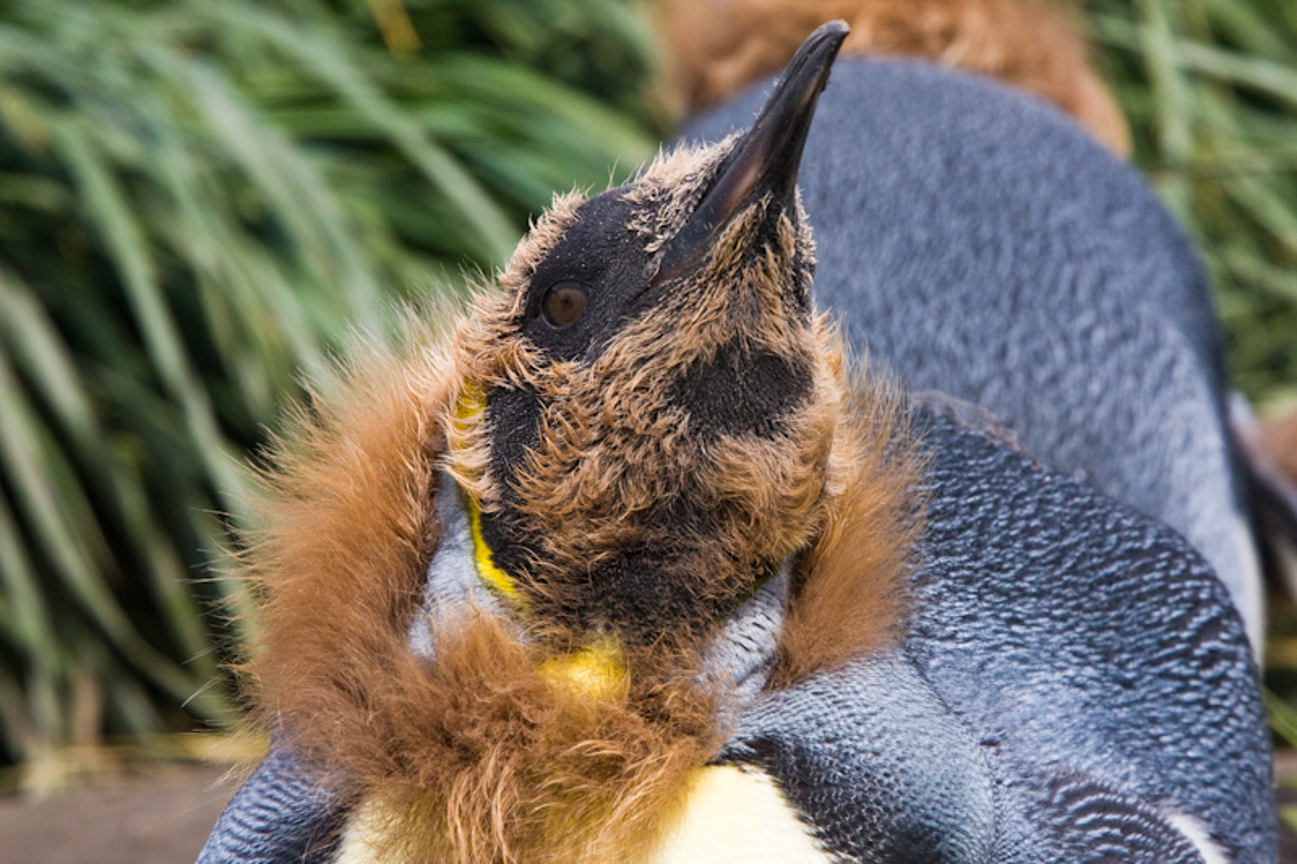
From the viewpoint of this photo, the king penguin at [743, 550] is 75.1 cm away.
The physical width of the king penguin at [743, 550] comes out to 32.0 cm.
